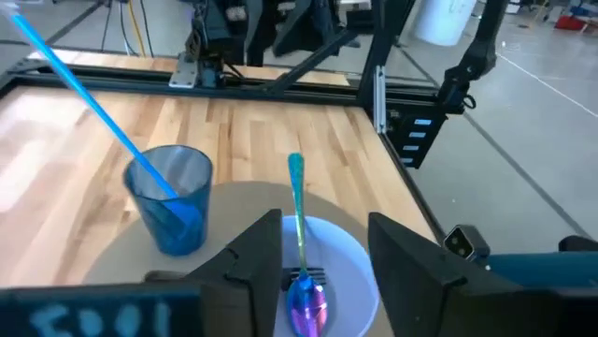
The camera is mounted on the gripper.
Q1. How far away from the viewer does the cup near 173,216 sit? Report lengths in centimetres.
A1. 31.4

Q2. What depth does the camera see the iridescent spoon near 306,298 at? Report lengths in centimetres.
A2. 31.4

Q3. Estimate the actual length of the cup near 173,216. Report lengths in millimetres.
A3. 130

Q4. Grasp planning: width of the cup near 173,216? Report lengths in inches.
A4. 2.9

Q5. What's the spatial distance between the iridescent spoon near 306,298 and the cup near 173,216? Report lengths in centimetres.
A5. 16.2

